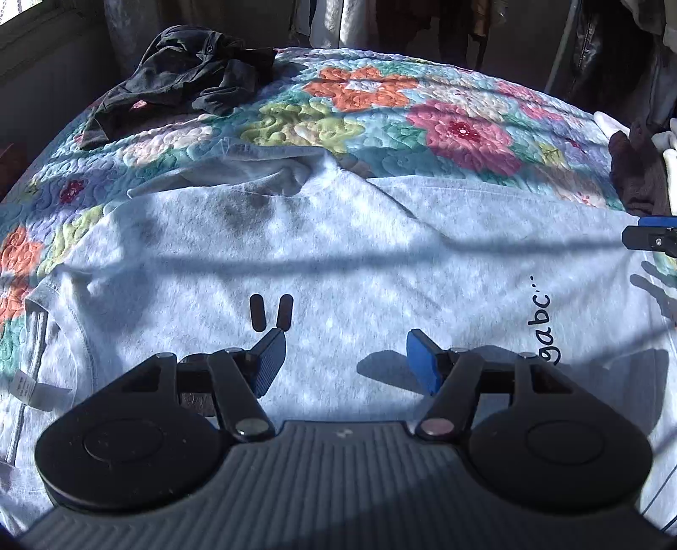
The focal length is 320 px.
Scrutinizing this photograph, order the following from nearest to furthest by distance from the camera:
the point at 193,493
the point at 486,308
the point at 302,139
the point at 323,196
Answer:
the point at 193,493
the point at 486,308
the point at 323,196
the point at 302,139

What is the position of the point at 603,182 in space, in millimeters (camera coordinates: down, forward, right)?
(-124, 358, 410)

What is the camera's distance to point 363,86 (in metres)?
0.439

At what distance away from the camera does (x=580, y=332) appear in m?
0.208

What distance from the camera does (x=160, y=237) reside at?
23.7cm

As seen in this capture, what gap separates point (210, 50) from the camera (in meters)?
0.395

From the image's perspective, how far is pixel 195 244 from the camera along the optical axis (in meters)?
0.245

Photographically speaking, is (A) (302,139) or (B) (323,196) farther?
(A) (302,139)

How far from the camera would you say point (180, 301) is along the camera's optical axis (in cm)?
21.6

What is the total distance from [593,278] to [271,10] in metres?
1.151

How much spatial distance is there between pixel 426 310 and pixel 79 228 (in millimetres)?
361

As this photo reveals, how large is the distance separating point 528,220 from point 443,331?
167 mm

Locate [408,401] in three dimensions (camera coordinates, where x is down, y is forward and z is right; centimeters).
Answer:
(8.8, 18.3, 4.2)

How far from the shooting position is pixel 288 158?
287 mm

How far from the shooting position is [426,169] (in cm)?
31.4

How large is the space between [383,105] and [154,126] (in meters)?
0.334

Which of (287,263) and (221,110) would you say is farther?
(221,110)

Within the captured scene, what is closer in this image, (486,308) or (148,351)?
(148,351)

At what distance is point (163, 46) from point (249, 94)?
0.216 metres

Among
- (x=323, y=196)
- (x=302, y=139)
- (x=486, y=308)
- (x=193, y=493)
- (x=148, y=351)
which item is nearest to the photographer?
(x=193, y=493)

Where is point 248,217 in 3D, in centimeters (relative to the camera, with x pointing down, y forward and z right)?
(-3.8, 26.3, -8.1)

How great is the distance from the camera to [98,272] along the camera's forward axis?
21.7 cm

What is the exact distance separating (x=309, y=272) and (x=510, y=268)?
167 mm
